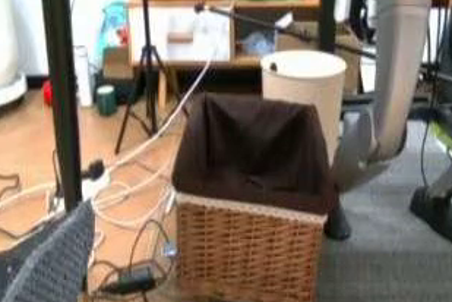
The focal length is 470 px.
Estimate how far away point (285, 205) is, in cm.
91.8
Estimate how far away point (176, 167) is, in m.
0.95
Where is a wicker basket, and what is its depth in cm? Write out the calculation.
Position in the image: (249, 254)
Endpoints: (179, 244), (316, 264)
Span in the image = √((316 − 179)² + (264 − 244)²) = 138 px
Physical span ≈ 28.3 cm
Depth = focal length × physical span / span in the image = 470 × 28.3 / 138 = 96.4 cm
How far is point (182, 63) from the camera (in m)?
2.25
